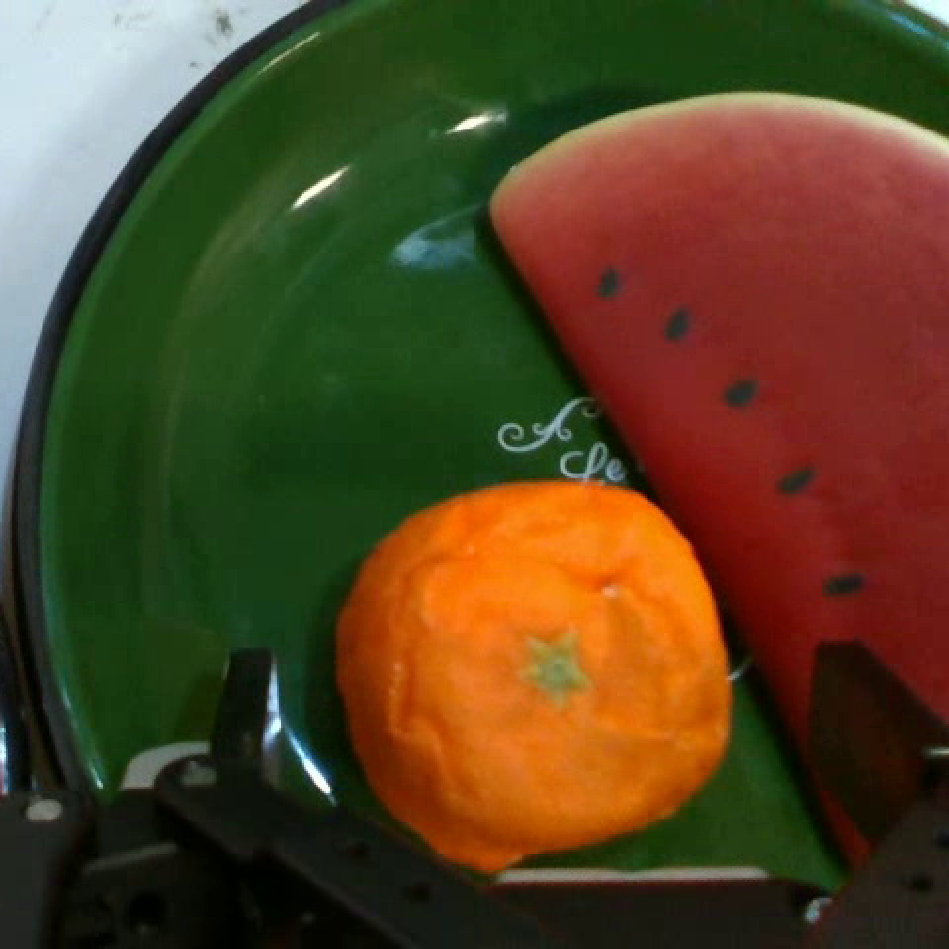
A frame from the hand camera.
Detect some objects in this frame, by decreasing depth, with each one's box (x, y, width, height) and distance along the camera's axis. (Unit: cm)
green plate: [16, 0, 933, 886]; 23.2 cm
red watermelon slice: [492, 93, 457, 648]; 21.3 cm

